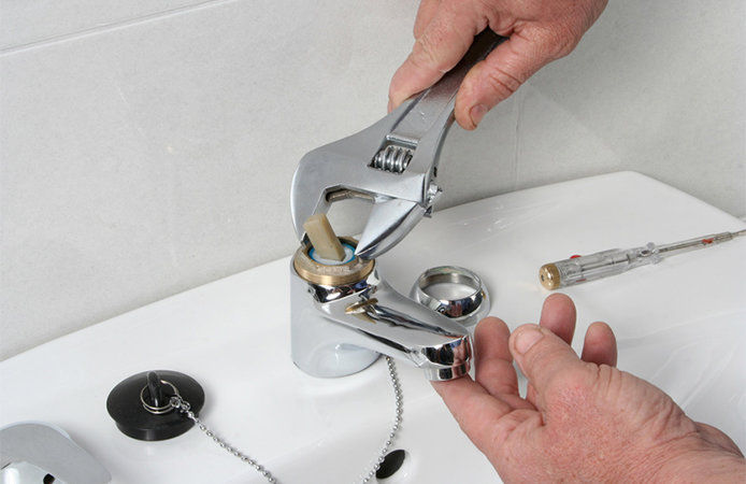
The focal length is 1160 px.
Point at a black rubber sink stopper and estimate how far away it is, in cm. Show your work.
Position in the image: (154, 404)
Opposite edges: (109, 413), (203, 395)
Apparent size = √((203 − 109)² + (413 − 395)²) = 96 px
Real size ≈ 4.9 cm
Depth = focal length × real size / apparent size = 1160 × 4.9 / 96 = 59.2 cm
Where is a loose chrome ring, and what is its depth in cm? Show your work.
Position in the image: (453, 294)
Opposite edges: (416, 281), (488, 307)
Apparent size = √((488 − 416)² + (307 − 281)²) = 77 px
Real size ≈ 4.3 cm
Depth = focal length × real size / apparent size = 1160 × 4.3 / 77 = 64.8 cm
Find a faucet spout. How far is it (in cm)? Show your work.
Position in the image: (368, 325)
Opposite edges: (292, 305), (471, 353)
Apparent size = √((471 − 292)² + (353 − 305)²) = 185 px
Real size ≈ 9.2 cm
Depth = focal length × real size / apparent size = 1160 × 9.2 / 185 = 57.7 cm
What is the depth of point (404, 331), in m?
0.569
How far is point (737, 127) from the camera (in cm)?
81.8
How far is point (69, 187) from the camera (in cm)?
61.4
